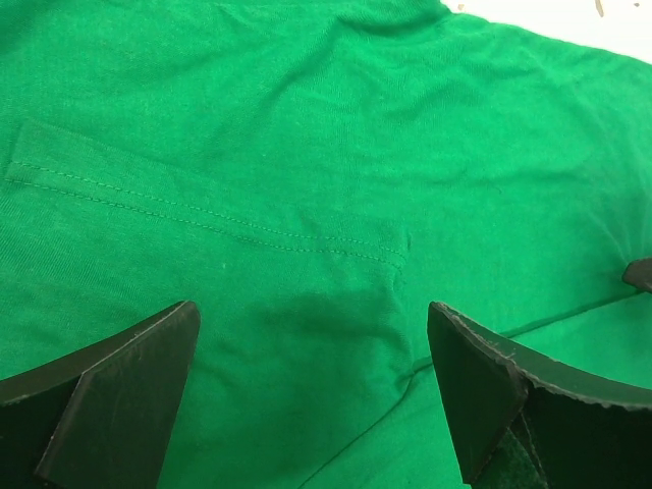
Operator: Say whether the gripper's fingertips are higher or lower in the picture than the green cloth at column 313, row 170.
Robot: Lower.
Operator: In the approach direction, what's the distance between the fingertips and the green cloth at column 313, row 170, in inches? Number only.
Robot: 2.7
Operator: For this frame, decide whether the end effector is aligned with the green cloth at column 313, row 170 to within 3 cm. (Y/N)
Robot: Y.
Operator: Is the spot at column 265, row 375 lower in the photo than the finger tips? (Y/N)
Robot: Y.
